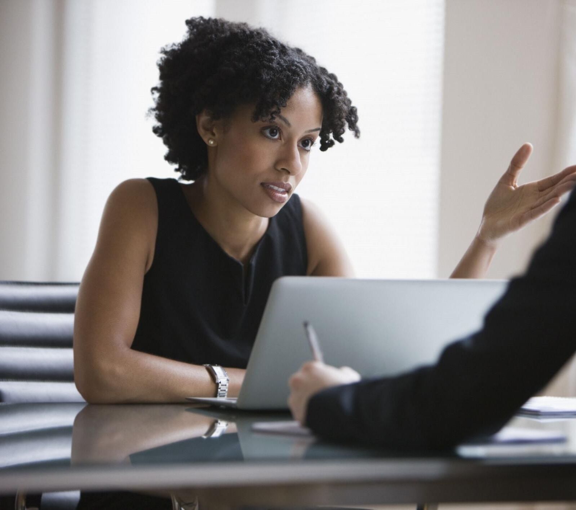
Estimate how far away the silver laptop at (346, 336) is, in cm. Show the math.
Edges: (192, 400), (506, 283)
Real span ≈ 36.7 cm
Span in pixels = √((506 - 192)² + (400 - 283)²) = 335 px
Focal length ≈ 1650 px
Distance from the camera = focal length · real span / span in pixels = 1650 · 36.7 / 335 = 180.8 cm
